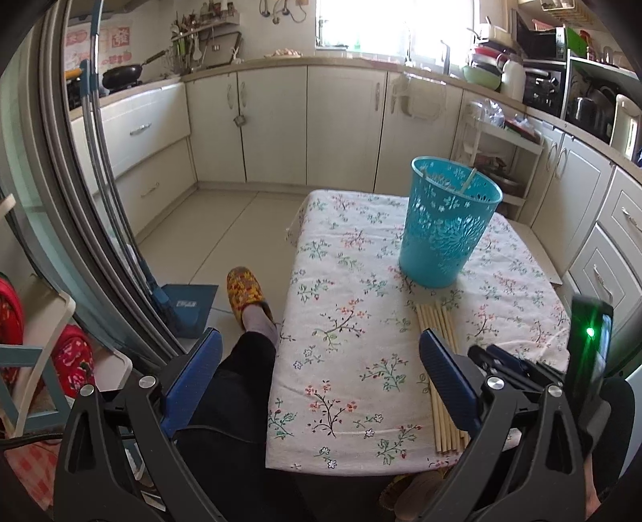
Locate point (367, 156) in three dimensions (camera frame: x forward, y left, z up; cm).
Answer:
(115.0, -24.2, 52.2)

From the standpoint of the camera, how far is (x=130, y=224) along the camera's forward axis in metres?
0.93

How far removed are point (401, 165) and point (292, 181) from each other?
599 millimetres

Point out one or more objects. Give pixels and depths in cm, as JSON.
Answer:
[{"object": "chopsticks", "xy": [439, 320], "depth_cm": 29.1}]

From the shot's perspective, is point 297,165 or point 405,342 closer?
point 405,342

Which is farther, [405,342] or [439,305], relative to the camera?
[439,305]

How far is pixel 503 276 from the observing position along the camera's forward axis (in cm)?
35.5

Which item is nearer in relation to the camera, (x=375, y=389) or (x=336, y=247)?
(x=375, y=389)

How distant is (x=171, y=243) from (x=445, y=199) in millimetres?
1198

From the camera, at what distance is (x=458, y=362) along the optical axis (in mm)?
79

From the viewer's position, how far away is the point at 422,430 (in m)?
0.19

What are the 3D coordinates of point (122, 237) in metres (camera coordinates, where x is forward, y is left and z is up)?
(0.444, 0.464, 0.056)

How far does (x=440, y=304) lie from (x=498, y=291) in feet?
0.41

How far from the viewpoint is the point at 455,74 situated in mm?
1032

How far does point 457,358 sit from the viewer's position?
8.1 cm

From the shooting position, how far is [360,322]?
0.29 metres

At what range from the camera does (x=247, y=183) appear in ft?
4.54

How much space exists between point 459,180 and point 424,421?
1.081 ft
